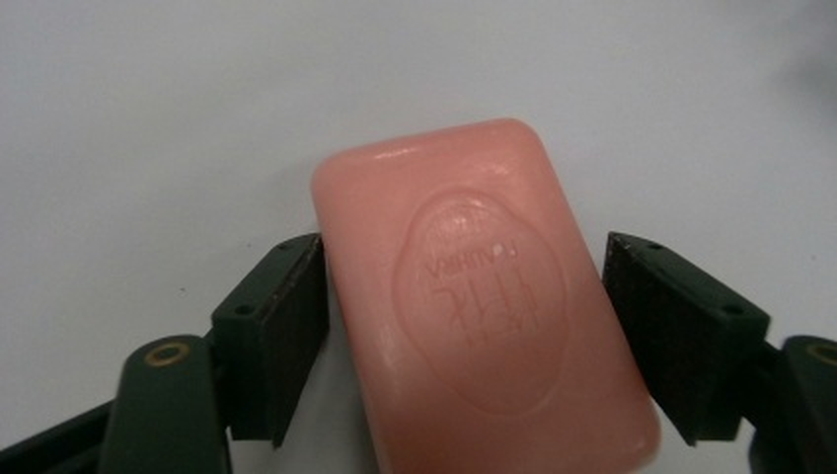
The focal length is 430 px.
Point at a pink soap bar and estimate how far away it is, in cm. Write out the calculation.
Location: (504, 390)
Edges: (351, 344), (598, 283)
Apparent size = sqrt((598 - 351)**2 + (344 - 283)**2) = 254 px
Physical size ~ 4.7 cm
Distance = focal length * physical size / apparent size = 430 * 4.7 / 254 = 8.0 cm
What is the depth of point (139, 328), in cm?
10.1
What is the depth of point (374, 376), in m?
0.079
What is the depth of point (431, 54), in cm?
13.2
